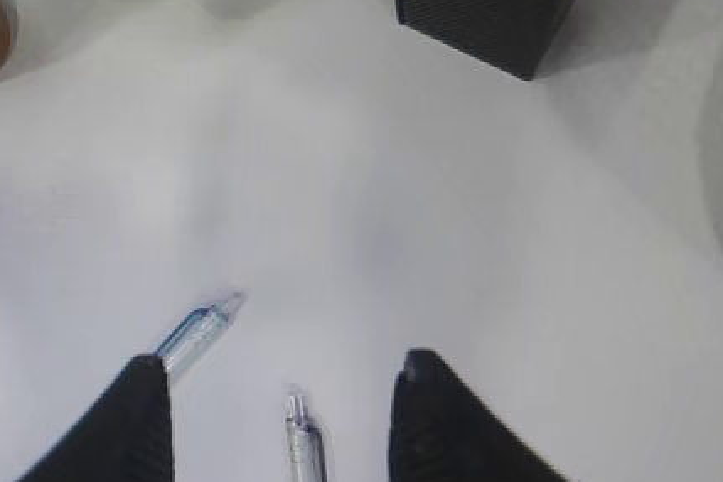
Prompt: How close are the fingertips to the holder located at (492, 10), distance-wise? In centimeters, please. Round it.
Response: 25

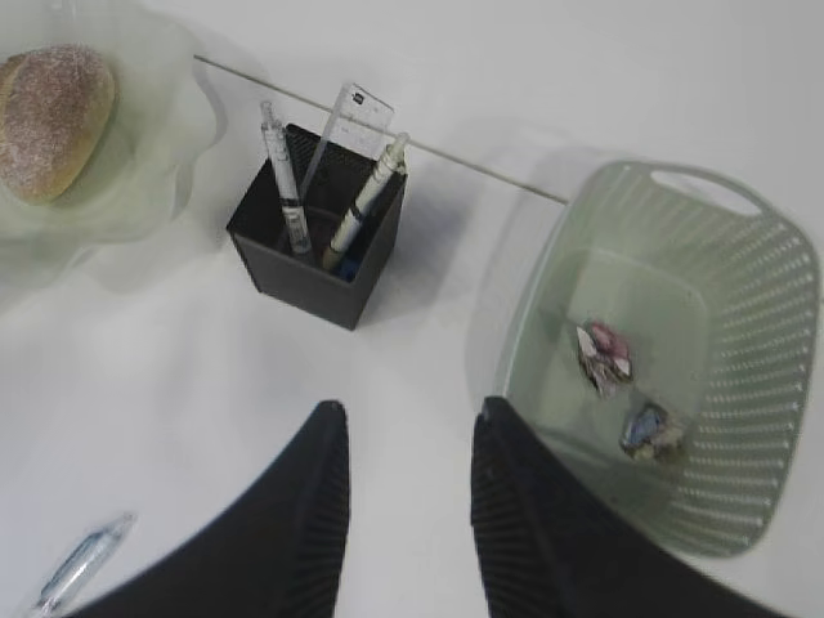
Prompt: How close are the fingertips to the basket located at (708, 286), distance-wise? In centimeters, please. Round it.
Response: 38

